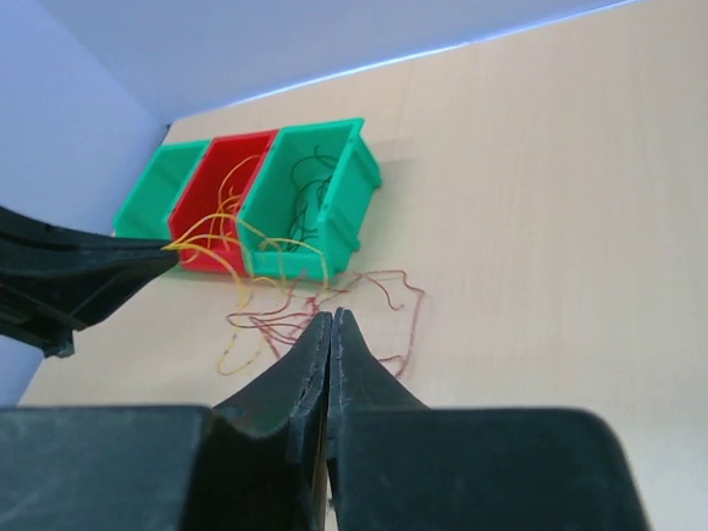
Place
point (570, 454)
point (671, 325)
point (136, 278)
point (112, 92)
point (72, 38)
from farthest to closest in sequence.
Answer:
point (112, 92) > point (72, 38) > point (671, 325) > point (136, 278) > point (570, 454)

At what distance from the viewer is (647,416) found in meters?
0.34

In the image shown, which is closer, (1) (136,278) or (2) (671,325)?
(1) (136,278)

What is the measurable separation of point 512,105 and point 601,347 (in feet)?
1.01

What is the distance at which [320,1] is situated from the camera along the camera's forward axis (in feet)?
2.15

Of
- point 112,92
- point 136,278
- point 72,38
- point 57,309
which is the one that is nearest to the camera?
point 57,309

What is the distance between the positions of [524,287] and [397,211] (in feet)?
0.57

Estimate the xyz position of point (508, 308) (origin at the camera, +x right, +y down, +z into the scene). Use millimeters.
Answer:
(137, 38, 428)

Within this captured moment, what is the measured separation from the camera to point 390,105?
25.74 inches

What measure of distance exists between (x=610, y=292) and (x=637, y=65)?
0.27 meters

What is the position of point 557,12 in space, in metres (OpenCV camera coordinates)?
(0.252, -0.314, 0.591)

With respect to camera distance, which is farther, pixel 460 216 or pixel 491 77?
pixel 491 77

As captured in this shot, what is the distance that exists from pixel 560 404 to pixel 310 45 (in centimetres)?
60.8

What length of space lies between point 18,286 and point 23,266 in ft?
0.04

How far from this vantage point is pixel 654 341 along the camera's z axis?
0.36 m

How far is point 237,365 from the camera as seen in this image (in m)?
0.53

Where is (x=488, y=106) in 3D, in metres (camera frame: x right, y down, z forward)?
(0.160, -0.189, 0.570)

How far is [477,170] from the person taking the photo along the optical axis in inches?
20.72

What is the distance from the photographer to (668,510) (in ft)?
1.01

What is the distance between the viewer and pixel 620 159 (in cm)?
45.6

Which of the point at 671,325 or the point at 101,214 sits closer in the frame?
the point at 671,325

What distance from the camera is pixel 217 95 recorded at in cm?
86.4

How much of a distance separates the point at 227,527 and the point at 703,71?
0.59 metres
